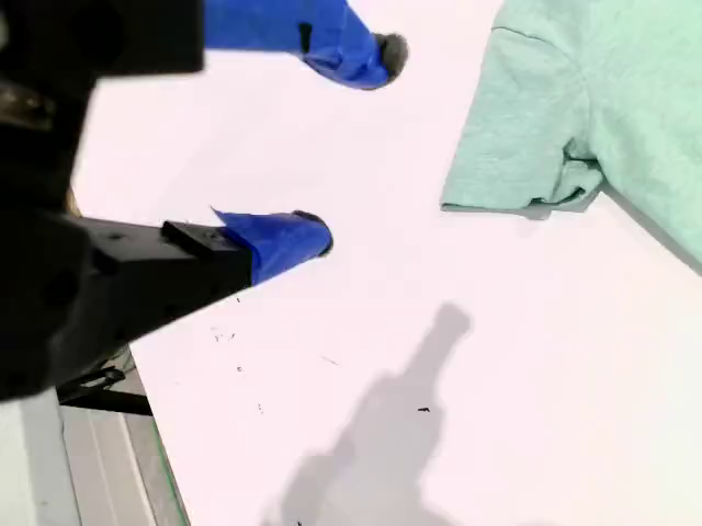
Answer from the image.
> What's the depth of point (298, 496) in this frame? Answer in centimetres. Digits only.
21.5
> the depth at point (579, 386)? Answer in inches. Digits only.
6.2
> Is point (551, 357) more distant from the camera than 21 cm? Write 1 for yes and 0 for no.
0
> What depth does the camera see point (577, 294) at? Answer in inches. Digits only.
6.4
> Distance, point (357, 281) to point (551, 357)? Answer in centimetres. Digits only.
9.5
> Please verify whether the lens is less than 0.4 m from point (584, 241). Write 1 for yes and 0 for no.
1
